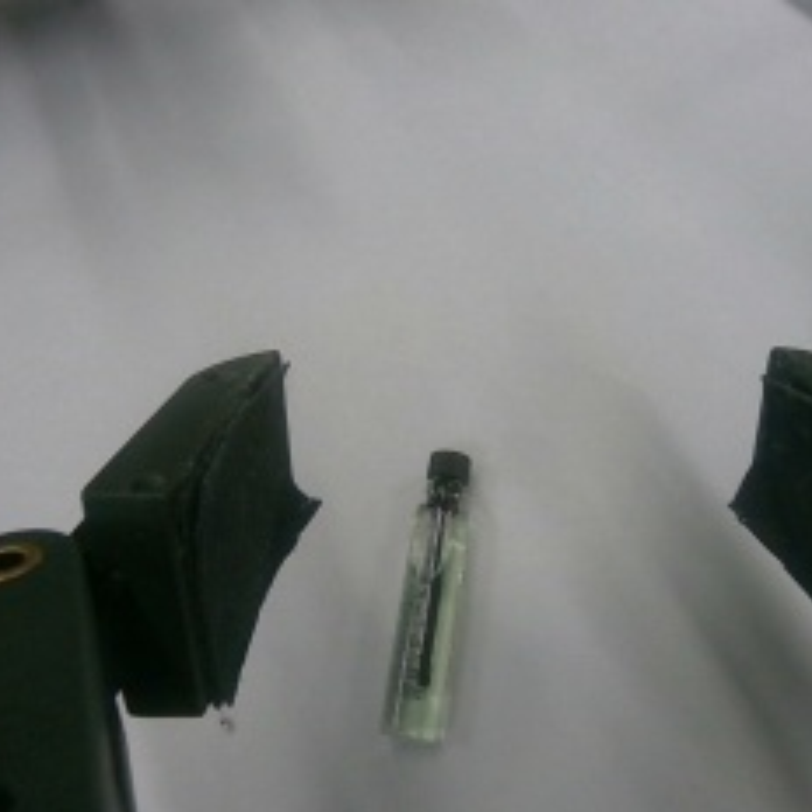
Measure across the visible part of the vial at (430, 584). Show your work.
True size ~ 5.0 cm
Edge pixels: (413, 739), (446, 454)
Size in pixels = sqrt((446 - 413)**2 + (739 - 454)**2) = 287 px
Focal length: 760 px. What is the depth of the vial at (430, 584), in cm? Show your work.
Depth = focal length * true size / size in pixels = 760 * 5.0 / 287 = 13.2 cm
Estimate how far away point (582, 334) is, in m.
0.15
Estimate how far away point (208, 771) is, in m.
0.14
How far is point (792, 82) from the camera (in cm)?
16.4
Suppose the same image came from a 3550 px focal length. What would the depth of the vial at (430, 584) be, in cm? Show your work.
Depth = focal length * true size / size in pixels = 3550 * 5.0 / 287 = 61.8 cm
